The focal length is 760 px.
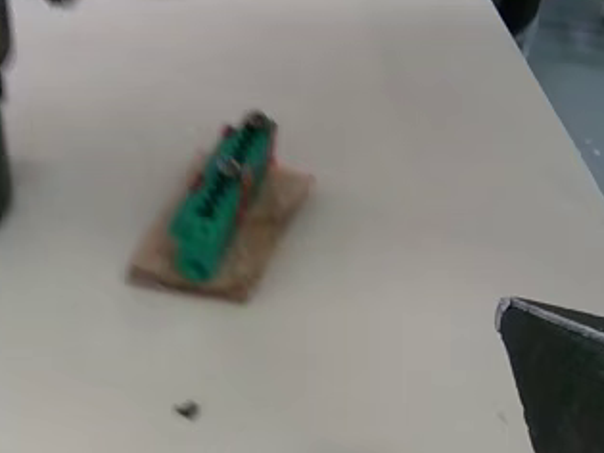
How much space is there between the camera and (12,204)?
0.17m

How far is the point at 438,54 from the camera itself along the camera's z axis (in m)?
0.26

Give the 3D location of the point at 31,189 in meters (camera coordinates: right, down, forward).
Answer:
(-0.066, -0.009, 0.179)

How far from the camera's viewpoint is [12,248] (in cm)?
16.2

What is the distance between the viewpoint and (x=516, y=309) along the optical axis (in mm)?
98

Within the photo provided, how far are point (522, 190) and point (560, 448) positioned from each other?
12.2cm

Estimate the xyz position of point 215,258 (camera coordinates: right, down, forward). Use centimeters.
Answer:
(-1.8, 0.7, 15.7)

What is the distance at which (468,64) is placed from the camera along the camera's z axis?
0.26 m

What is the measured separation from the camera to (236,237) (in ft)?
0.55

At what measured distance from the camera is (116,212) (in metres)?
0.18

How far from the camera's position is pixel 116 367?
0.14 meters

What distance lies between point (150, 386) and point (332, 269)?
5.2 cm

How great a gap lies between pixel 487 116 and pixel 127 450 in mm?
151

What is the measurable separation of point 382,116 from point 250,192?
65 mm

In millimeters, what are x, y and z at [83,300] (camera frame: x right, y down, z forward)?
(-45, 15, 153)

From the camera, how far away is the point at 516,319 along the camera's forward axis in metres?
0.10
